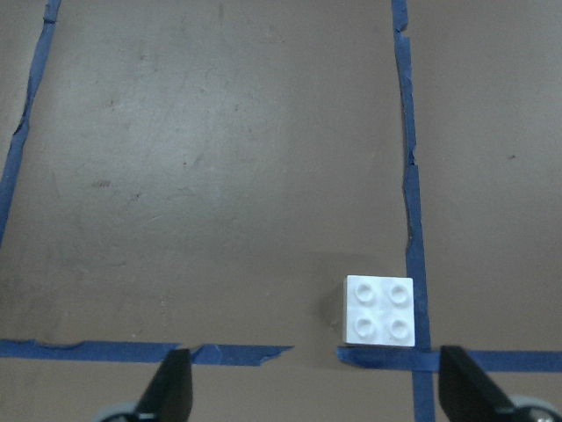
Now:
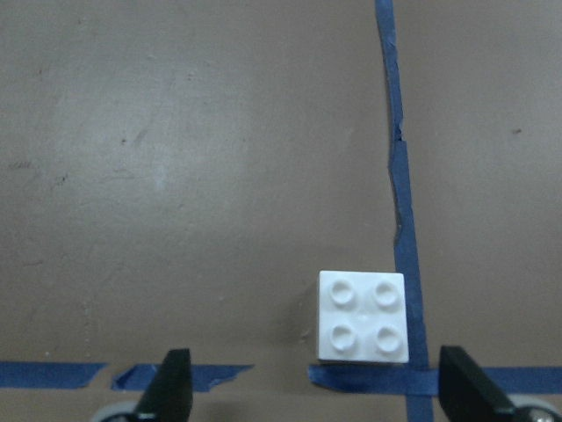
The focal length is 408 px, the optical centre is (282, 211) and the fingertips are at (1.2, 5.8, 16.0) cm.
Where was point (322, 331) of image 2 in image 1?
[349, 322]
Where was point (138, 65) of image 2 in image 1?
[193, 97]
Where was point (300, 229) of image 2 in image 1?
[330, 239]
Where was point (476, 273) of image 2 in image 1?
[471, 276]
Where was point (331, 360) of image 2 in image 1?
[355, 343]
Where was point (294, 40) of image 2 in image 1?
[324, 74]
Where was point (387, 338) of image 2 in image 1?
[399, 328]
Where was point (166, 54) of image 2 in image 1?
[216, 87]
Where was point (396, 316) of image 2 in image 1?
[406, 311]
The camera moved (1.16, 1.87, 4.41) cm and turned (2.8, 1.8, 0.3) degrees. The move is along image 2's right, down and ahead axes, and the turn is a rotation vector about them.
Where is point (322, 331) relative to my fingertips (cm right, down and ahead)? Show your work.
Match in image 1: (349, 322)
Lens distortion: small
With the camera's turn undone = (349, 322) rotated by (-2.8, -1.8, -0.3) degrees = (337, 343)
Shift in x = 337 − 322 = 15 px
Pixels from centre = 337 − 282 = 55 px
Depth = (focal length × move right − pixels from centre × move ahead) / shift = (408 × 1.16 − 55 × 4.41) / 15 = (473.28 − 242.55) / 15 = 230.73 / 15 = 15.4 cm
Right of the camera = (x − centre x) × depth / focal length = (322 − 282) × 15.4 / 408 = 1.5 cm
Down from the camera = (y − centre y) × depth / focal length = (331 − 211) × 15.4 / 408 = 4.5 cm
From the fingertips = (right, down, depth) − fingertips = (1.5, 4.5, 15.4) − (1.2, 5.8, 16.0) = (0.3, -1.3, -0.6) cm
Between the fingers? maybe
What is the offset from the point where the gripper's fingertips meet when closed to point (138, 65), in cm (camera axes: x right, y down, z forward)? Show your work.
Match in image 1: (193, 97)
Lens distortion: small
With the camera's turn undone = (193, 97) rotated by (-2.8, -1.8, -0.3) degrees = (180, 118)
Shift in y = 118 − 65 = 53 px
Pixels from centre = 118 − 211 = -93 px
Depth = (focal length × move down − pixels from centre × move ahead) / shift = (408 × 1.87 − (-93) × 4.41) / 53 = (762.96 − (-410.13)) / 53 = 1173.09 / 53 = 22.1 cm
Right of the camera = (x − centre x) × depth / focal length = (138 − 282) × 22.1 / 408 = -7.8 cm
Down from the camera = (y − centre y) × depth / focal length = (65 − 211) × 22.1 / 408 = -7.9 cm
From the fingertips = (right, down, depth) − fingertips = (-7.8, -7.9, 22.1) − (1.2, 5.8, 16.0) = (-9.0, -13.7, 6.1) cm
Between the fingers? no
